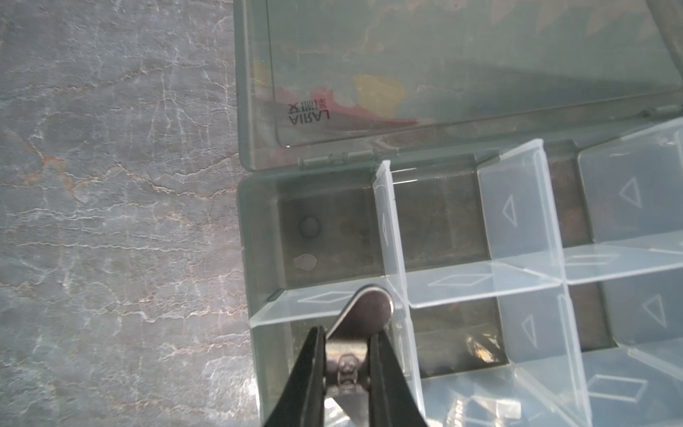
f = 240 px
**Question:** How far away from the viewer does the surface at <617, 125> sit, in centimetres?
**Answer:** About 12.9 cm.

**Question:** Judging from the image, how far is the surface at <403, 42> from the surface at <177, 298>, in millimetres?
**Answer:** About 233 mm.

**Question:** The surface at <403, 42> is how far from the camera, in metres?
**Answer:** About 0.175 m.

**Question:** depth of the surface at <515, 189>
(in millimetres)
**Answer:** About 131 mm.

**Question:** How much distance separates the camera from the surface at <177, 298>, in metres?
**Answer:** About 0.164 m.

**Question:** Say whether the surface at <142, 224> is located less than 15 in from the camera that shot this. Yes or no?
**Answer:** Yes.

